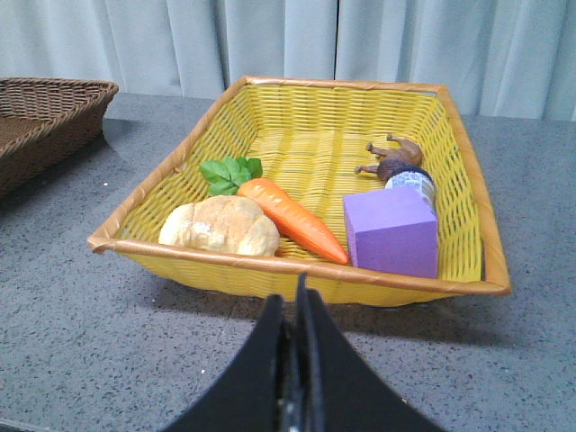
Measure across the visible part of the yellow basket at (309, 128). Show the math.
Real size ~ 30.0 cm
Opposite edges: (141, 183), (489, 198)
Size in the image = sqrt((489 - 141)**2 + (198 - 183)**2) = 348 px
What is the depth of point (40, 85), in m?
0.670
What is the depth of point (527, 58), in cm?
66.7
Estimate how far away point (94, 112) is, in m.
0.599
